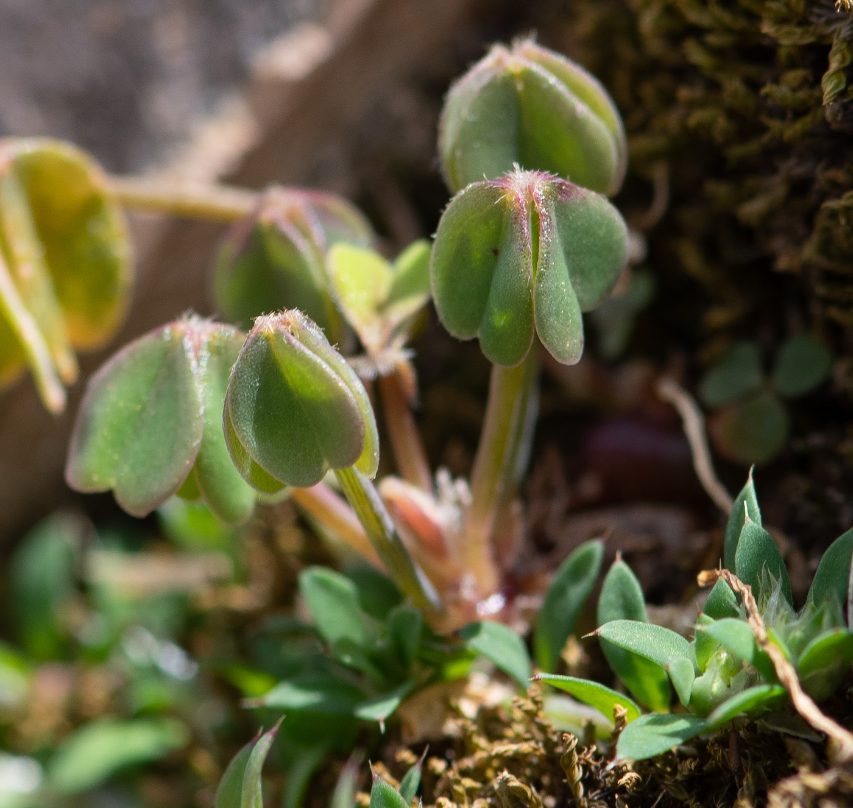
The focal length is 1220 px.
Depth to the green stem @ (x=498, y=463), please. Measure in cm. -> 4.9
